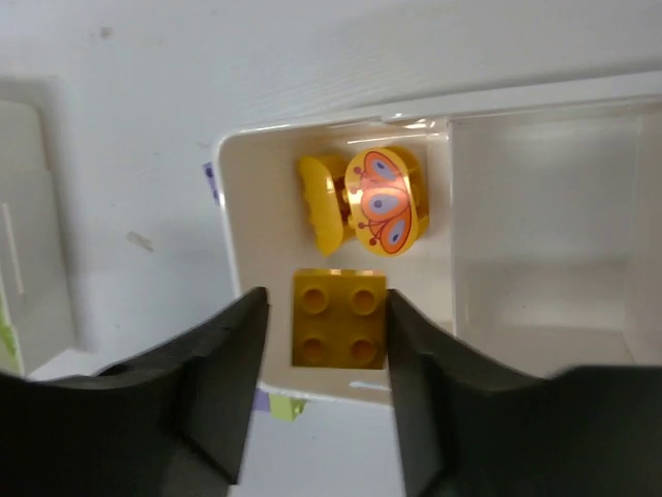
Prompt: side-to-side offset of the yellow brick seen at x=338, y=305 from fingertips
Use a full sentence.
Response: The side offset from the fingertips to the yellow brick seen at x=338, y=305 works out to 0.2 inches to the right.

